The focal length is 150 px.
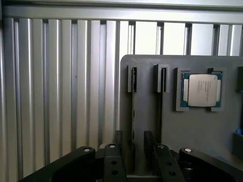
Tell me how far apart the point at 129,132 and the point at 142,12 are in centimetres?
16.9

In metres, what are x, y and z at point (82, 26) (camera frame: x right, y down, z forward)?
(-0.054, -0.093, 0.207)

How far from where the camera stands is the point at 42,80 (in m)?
0.212

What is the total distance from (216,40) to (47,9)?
0.244m

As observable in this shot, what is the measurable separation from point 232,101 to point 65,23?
0.843 ft

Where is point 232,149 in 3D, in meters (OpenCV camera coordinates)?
(0.160, 0.082, 0.211)

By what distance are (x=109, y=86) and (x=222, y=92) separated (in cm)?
15.3

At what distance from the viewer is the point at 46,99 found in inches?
8.46

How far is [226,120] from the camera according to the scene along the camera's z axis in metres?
0.209

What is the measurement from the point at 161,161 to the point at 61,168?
56 millimetres

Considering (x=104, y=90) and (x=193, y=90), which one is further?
(x=104, y=90)

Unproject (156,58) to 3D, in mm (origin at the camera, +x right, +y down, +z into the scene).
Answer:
(48, -47, 203)

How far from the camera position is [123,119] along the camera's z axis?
0.700 feet

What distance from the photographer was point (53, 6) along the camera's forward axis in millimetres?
205

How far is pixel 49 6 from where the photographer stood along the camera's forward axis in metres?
0.205

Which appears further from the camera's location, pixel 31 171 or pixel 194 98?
pixel 31 171

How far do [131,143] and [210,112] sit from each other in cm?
12.0

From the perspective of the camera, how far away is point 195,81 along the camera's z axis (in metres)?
0.191

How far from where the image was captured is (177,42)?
209 millimetres

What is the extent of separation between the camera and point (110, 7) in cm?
20.7

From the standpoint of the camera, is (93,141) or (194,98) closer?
(194,98)
